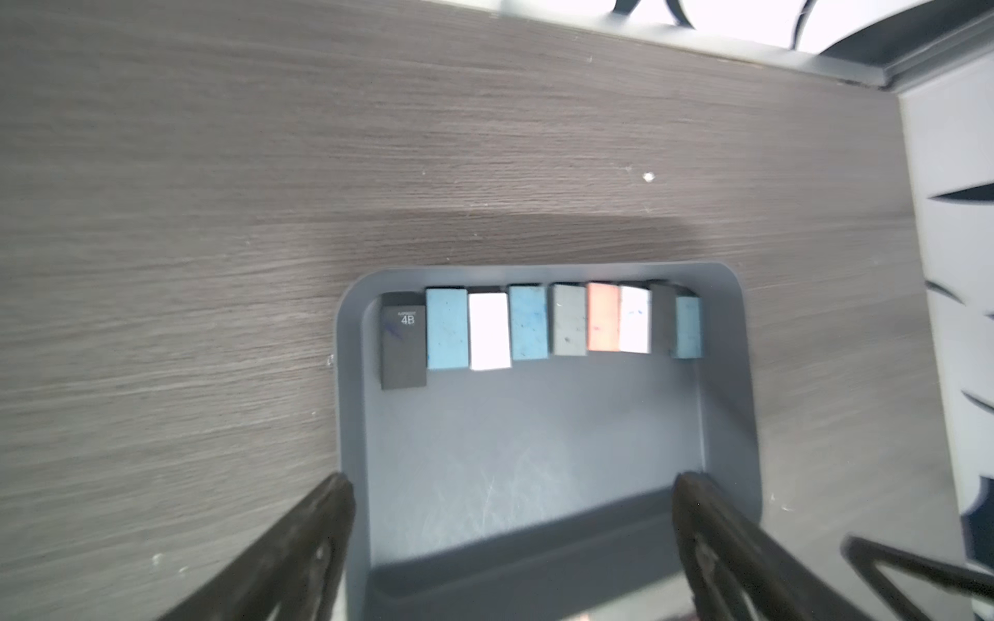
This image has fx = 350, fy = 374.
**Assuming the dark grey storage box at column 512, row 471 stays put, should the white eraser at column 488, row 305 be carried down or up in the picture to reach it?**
down

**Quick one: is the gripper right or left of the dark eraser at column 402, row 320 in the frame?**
right

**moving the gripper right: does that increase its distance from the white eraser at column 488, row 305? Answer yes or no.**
yes

